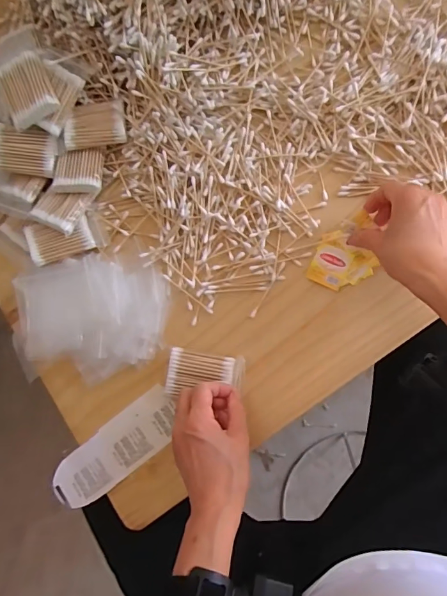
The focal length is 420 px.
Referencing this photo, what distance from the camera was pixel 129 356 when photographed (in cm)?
47.1

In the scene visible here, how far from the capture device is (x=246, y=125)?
0.474 meters

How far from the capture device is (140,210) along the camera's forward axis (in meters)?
0.500

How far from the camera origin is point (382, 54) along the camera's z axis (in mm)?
445

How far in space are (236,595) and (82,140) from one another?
0.478m

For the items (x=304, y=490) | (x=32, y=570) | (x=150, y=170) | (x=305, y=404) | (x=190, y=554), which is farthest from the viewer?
(x=32, y=570)

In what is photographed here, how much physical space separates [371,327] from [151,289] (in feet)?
0.801

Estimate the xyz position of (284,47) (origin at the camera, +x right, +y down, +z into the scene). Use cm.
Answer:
(7.1, -29.0, 47.8)

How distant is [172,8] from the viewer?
0.454 m

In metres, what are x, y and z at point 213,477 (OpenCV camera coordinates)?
(-0.008, 0.154, 0.358)

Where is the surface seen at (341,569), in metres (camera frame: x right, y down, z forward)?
(0.106, 0.244, 0.371)

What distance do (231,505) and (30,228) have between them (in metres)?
0.368

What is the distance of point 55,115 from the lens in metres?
0.479

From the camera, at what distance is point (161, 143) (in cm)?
47.8

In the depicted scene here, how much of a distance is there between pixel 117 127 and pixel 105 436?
1.172ft

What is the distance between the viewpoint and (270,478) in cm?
89.9

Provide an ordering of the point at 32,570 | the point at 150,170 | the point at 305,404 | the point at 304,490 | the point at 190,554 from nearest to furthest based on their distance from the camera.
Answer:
the point at 190,554
the point at 305,404
the point at 150,170
the point at 304,490
the point at 32,570

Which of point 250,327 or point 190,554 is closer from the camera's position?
point 190,554

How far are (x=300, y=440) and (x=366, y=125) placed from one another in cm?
67.2

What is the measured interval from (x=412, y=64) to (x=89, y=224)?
398 millimetres

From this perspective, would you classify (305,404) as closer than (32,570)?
Yes

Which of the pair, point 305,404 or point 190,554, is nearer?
point 190,554

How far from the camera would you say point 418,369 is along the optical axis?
1.066 ft
